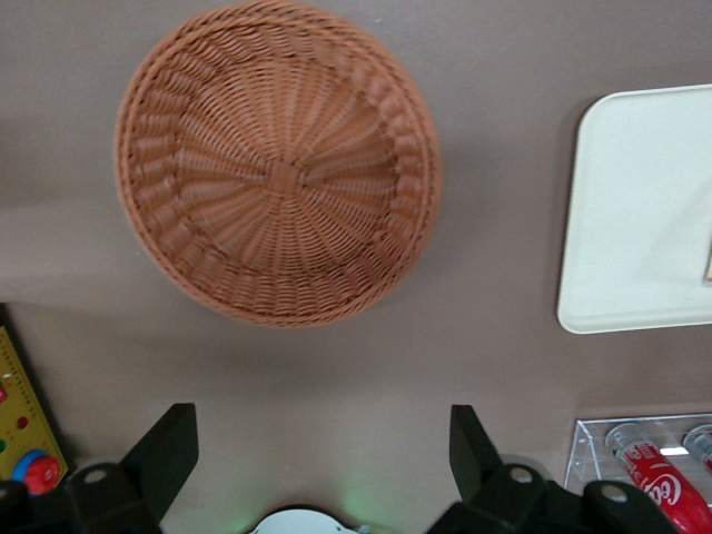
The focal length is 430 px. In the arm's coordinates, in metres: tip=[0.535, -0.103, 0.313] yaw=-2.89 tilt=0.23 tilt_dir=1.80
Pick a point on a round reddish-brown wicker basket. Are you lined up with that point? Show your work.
Round reddish-brown wicker basket: at (280, 167)
Going straight down, the gripper lands at: (346, 211)
Error right in the image ≈ -0.063 m
Error up in the image ≈ 0.045 m
Image right, in the arm's axes = (cos(yaw), sin(yaw)) = (cos(-2.89), sin(-2.89)) = (-0.969, -0.249)
Image up, in the arm's axes = (-sin(yaw), cos(yaw)) = (0.249, -0.969)
Move = error right * image right + error up * image up = -0.063 * (-0.969, -0.249) + 0.045 * (0.249, -0.969) = (0.072, -0.028) m
Target = tip + move = (0.535, -0.103) + (0.072, -0.028) = (0.607, -0.131) m
Length of the move = sqrt(0.072^2 + (-0.028)^2) = 0.077 m
Lined up (within 0.02 m)? 0.077 >= 0.02, so no
